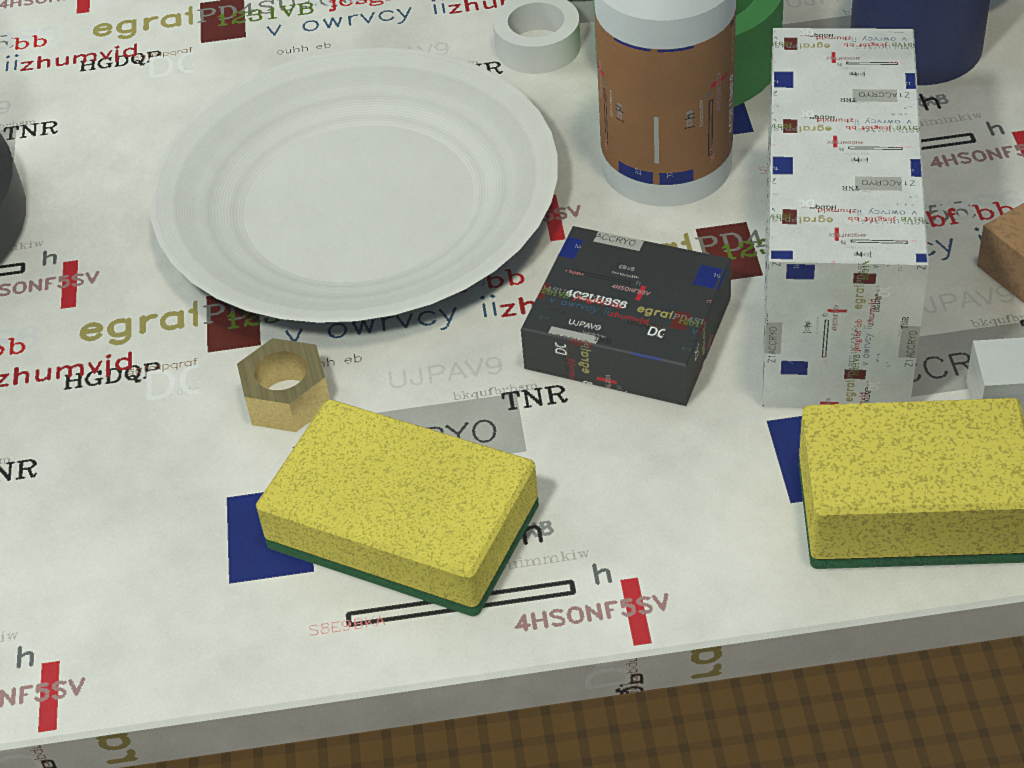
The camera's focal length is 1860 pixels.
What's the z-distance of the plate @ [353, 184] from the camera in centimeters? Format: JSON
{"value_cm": 98.6}
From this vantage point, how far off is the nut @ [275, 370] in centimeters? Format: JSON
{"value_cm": 89.2}
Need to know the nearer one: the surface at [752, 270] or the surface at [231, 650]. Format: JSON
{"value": "surface at [231, 650]"}
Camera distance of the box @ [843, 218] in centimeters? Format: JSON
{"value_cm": 81.0}
